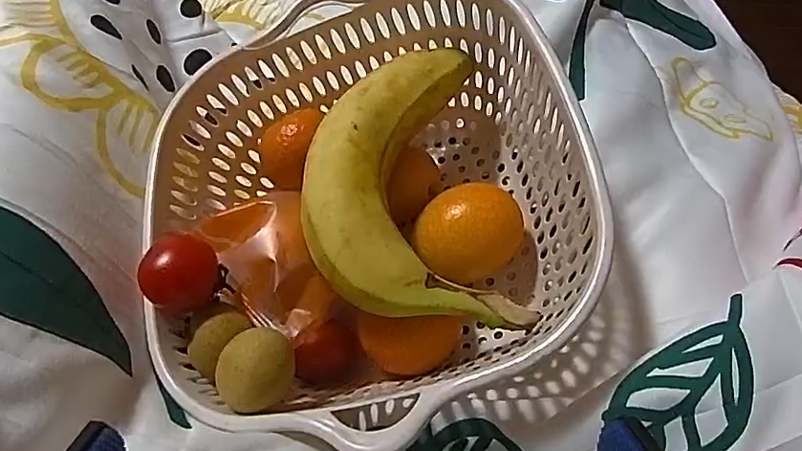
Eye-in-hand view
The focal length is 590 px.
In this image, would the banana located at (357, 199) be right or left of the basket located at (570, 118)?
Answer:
left
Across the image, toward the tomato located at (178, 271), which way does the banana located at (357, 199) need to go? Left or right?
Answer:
left
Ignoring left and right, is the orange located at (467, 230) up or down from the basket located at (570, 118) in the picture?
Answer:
down
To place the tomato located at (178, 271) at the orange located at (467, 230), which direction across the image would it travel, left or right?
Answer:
right
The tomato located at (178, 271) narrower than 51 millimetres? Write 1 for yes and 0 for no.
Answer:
1
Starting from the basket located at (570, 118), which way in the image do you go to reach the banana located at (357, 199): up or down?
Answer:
down
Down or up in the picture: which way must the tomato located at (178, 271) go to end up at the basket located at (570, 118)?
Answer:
up
